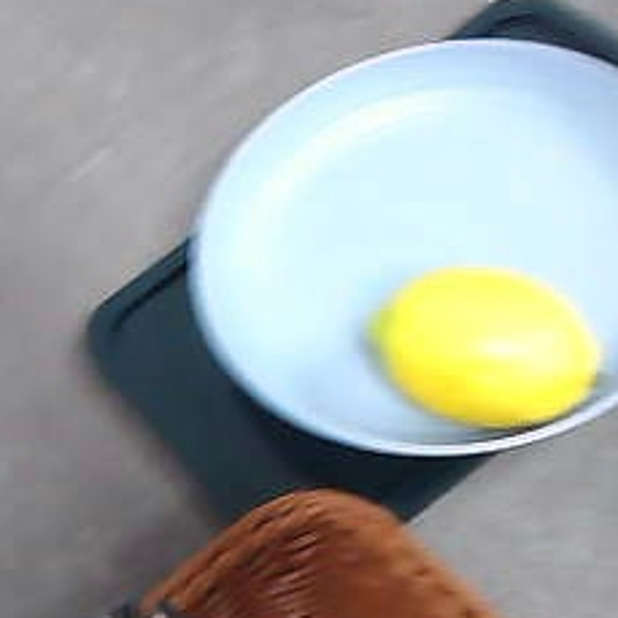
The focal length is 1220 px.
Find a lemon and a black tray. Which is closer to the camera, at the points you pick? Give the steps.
Lemon: at (484, 344), depth: about 43.2 cm
Black tray: at (238, 449), depth: about 50.4 cm
Comparison: 43.2 < 50.4
Answer: lemon
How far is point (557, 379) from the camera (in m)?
0.430
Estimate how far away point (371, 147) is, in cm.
55.4
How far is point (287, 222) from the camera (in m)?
0.543
